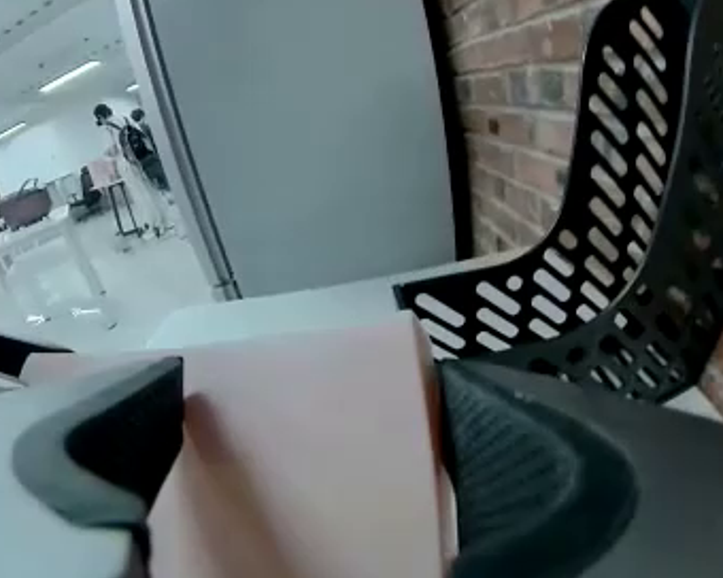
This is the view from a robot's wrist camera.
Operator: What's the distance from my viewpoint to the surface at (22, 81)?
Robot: Roughly 2.258 m.
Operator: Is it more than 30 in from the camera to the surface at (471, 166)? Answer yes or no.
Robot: No
